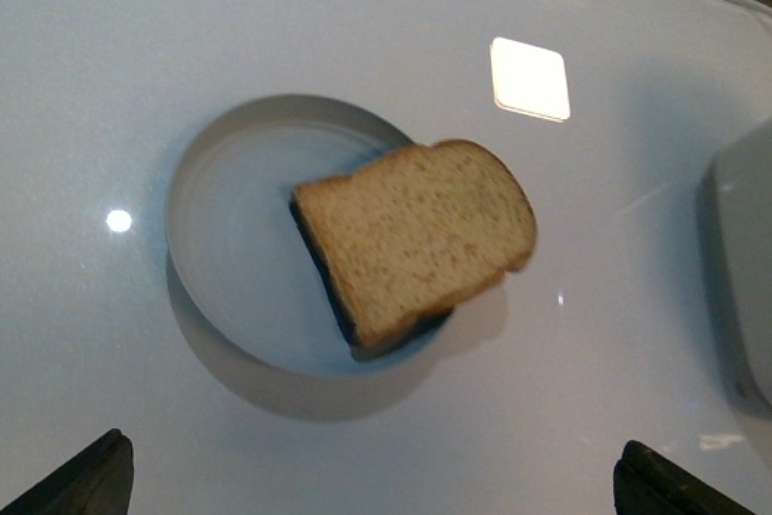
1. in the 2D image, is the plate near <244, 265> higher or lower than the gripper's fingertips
higher
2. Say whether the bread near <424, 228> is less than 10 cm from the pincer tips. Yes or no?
no
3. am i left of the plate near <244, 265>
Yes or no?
no
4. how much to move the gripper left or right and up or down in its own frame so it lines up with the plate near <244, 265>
left by 2.1 in; down by 3.1 in
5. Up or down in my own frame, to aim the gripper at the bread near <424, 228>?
down
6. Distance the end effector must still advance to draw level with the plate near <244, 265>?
about 10.2 in
